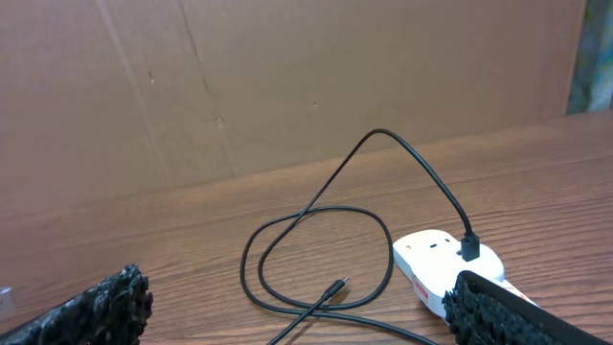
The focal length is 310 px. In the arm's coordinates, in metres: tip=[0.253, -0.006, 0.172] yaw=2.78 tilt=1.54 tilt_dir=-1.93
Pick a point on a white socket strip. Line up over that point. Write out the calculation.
White socket strip: pixel (426, 261)
Spot straight below the gripper: below the image
Gap right in the image: about 0.081 m
Gap up in the image: about 0.139 m
Image right, in the arm's axes = (cos(yaw), sin(yaw)) = (cos(2.78), sin(2.78)) = (-0.935, 0.354)
Image up, in the arm's axes = (-sin(yaw), cos(yaw)) = (-0.354, -0.935)
Move = gap right * image right + gap up * image up = 0.081 * (-0.935, 0.354) + 0.139 * (-0.354, -0.935) = (-0.125, -0.101) m
New position = tip + move = (0.253, -0.006) + (-0.125, -0.101) = (0.128, -0.107) m
Distance to move = sqrt((-0.125)^2 + (-0.101)^2) = 0.161 m
Lined up to begin with (within 0.02 m)? 0.161 >= 0.02, so no
